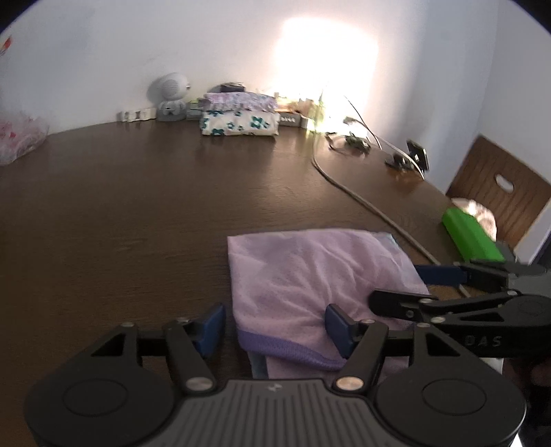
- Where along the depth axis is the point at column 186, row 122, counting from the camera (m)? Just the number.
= 0.553
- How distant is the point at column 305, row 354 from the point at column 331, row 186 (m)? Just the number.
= 0.283
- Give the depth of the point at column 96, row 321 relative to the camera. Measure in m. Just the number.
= 0.144
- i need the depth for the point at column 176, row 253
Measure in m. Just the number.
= 0.209
